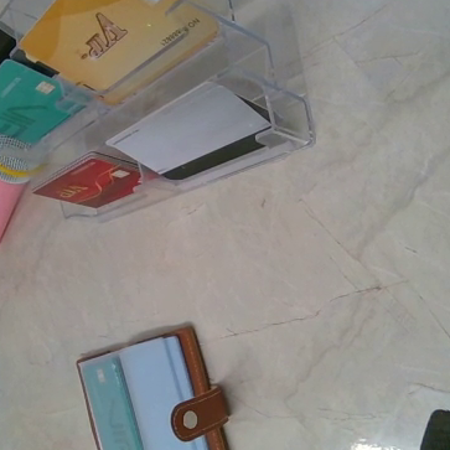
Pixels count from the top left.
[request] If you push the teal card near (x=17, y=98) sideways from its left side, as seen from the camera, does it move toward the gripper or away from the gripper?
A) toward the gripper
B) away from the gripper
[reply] A) toward the gripper
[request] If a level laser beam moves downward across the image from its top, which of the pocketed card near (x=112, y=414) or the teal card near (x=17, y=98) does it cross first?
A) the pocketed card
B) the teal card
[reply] B) the teal card
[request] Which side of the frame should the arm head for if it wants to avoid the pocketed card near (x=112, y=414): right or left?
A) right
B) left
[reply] A) right
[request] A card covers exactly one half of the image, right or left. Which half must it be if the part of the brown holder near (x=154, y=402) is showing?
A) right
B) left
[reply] A) right
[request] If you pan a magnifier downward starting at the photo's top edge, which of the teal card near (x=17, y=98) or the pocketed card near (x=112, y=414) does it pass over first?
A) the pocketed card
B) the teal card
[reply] B) the teal card
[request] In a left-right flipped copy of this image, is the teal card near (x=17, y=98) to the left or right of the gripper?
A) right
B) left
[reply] A) right
